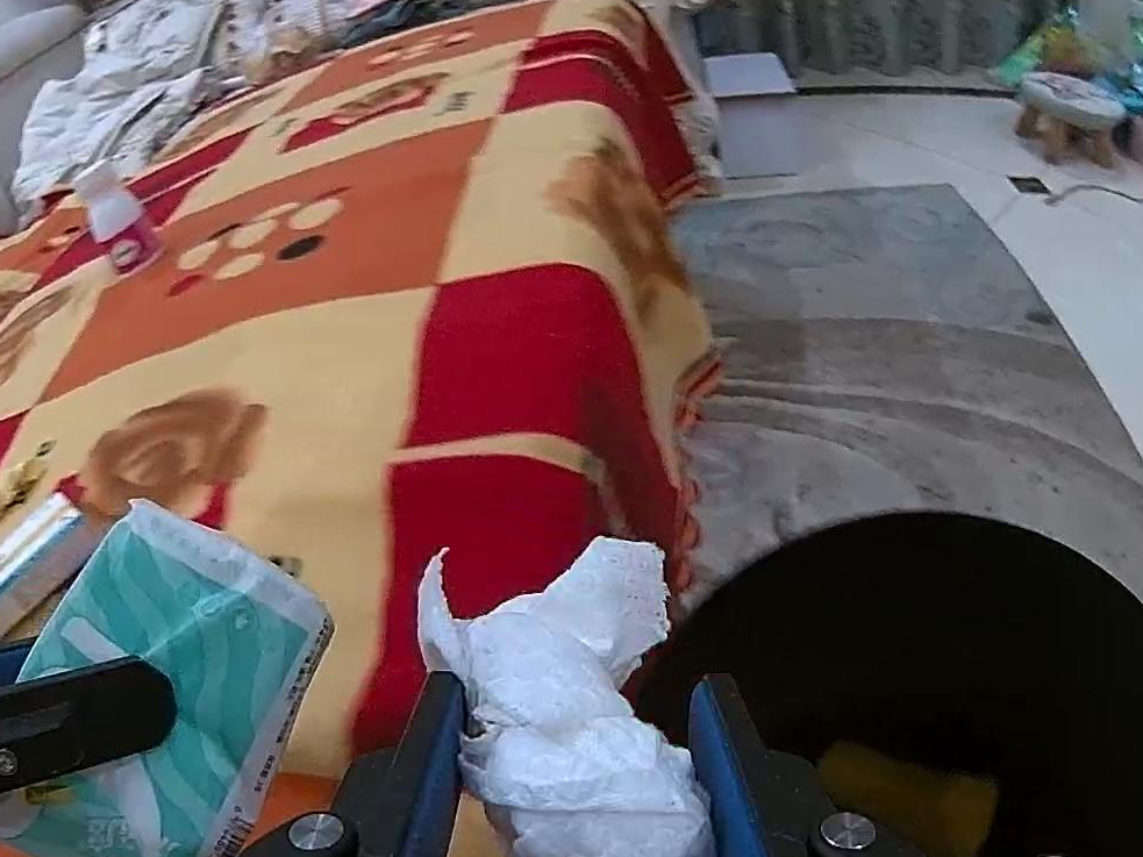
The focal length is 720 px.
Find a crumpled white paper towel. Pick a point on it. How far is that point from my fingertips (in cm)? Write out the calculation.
Where the fingertips would meet: pixel (573, 712), depth ~ 12.9 cm
Crumpled white paper towel: pixel (573, 735), depth ~ 9.6 cm
Ahead = object depth - fingertip depth = 9.6 - 12.9 = -3.3 cm
Right of the fingertips ~ 0.0 cm
Down from the fingertips ~ -0.6 cm
Distance = sqrt(ahead**2 + right**2 + down**2) = sqrt((-3.3)**2 + 0.0**2 + (-0.6)**2) = 3.4 cm
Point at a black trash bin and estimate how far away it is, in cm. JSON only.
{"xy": [969, 619], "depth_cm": 23.9}
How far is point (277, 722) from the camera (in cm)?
12.9
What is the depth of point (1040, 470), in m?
0.76
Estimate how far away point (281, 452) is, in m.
0.30
